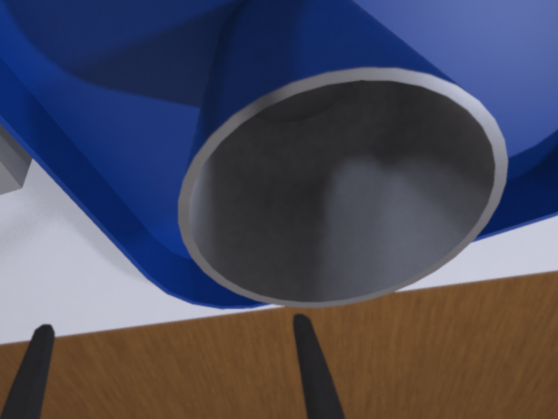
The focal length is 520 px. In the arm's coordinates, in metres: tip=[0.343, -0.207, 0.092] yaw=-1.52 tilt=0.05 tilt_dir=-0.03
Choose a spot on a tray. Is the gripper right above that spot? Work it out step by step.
Tray: pixel (148, 64)
Where the gripper would land: (177, 97)
Gap right in the image: about -0.010 m
Gap up in the image: about 0.016 m
Image right, in the arm's axes = (cos(yaw), sin(yaw)) = (cos(-1.52), sin(-1.52)) = (0.051, -0.999)
Image up, in the arm's axes = (-sin(yaw), cos(yaw)) = (0.999, 0.051)
Move = gap right * image right + gap up * image up = -0.010 * (0.051, -0.999) + 0.016 * (0.999, 0.051) = (0.015, 0.011) m
New position = tip + move = (0.343, -0.207) + (0.015, 0.011) = (0.358, -0.196) m
Distance to move = sqrt(0.015^2 + 0.011^2) = 0.019 m
Lined up (within 0.02 m)? 0.019 < 0.02, so yes
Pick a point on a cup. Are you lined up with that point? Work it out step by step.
Cup: pixel (332, 155)
Where the gripper would land: (177, 97)
Gap right in the image: about 0.060 m
Gap up in the image: about -0.012 m
Image right, in the arm's axes = (cos(yaw), sin(yaw)) = (cos(-1.52), sin(-1.52)) = (0.051, -0.999)
Image up, in the arm's axes = (-sin(yaw), cos(yaw)) = (0.999, 0.051)
Move = gap right * image right + gap up * image up = 0.060 * (0.051, -0.999) + (-0.012) * (0.999, 0.051) = (-0.009, -0.061) m
New position = tip + move = (0.343, -0.207) + (-0.009, -0.061) = (0.334, -0.268) m
Distance to move = sqrt((-0.009)^2 + (-0.061)^2) = 0.062 m
Lined up (within 0.02 m)? 0.062 >= 0.02, so no
